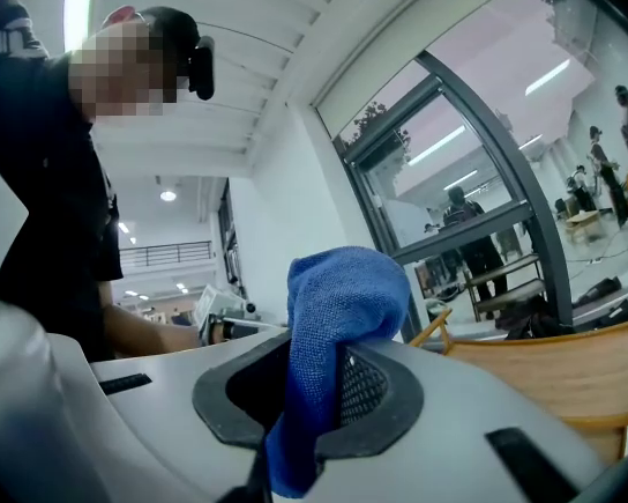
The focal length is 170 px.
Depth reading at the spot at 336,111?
1.17 m
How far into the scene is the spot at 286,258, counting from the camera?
1.59 m
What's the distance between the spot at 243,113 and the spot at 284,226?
1.36 m
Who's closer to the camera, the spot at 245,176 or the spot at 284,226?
the spot at 284,226
